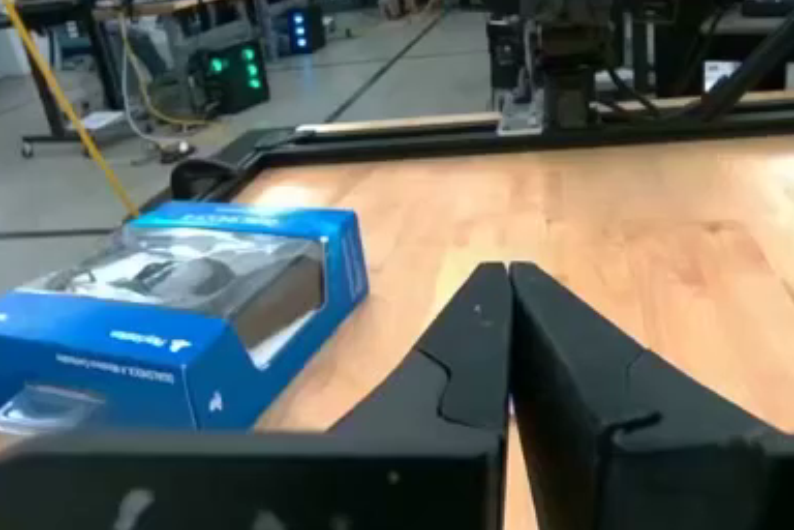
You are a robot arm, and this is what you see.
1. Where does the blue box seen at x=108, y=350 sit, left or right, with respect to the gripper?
left
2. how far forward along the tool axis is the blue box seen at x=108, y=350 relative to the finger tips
0.190 meters
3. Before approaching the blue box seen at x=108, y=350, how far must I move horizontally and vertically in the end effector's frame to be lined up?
0.179 meters left / 0.138 meters down
